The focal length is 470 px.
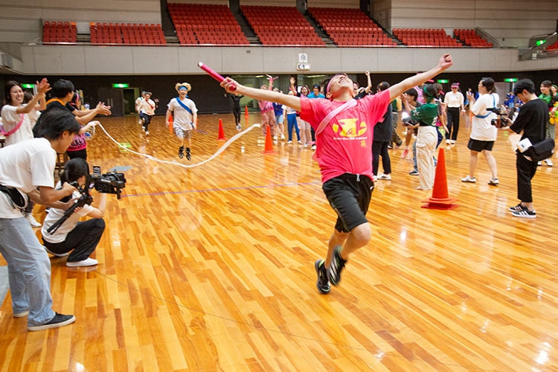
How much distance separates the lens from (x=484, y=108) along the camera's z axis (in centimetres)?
782

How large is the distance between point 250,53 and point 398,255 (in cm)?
2333

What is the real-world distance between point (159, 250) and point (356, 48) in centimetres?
2486

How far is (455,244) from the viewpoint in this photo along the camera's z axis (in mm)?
5270

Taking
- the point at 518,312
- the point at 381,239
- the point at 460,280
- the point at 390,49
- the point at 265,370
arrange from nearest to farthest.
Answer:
the point at 265,370 < the point at 518,312 < the point at 460,280 < the point at 381,239 < the point at 390,49

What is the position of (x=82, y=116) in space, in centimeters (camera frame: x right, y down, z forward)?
(-277, -98, 661)

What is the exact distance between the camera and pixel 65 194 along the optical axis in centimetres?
333

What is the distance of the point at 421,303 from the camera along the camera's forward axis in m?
3.84

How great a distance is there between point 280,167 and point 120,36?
18959 millimetres

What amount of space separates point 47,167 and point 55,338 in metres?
1.26

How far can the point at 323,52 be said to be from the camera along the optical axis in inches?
1081

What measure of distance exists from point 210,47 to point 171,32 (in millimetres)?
4161

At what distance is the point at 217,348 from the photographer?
3.23 meters

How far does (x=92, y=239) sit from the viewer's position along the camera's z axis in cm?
484

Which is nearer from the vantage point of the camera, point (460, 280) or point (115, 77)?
point (460, 280)

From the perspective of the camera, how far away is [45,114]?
3621mm

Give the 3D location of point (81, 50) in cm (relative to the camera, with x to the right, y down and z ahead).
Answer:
(-1013, -692, 2409)

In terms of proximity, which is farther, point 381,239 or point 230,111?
point 230,111

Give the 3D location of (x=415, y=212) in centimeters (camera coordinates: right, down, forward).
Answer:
(194, 38, 669)

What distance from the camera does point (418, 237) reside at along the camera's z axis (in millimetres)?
5559

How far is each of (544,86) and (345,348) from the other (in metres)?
7.24

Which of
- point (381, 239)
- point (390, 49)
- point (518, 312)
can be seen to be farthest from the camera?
point (390, 49)
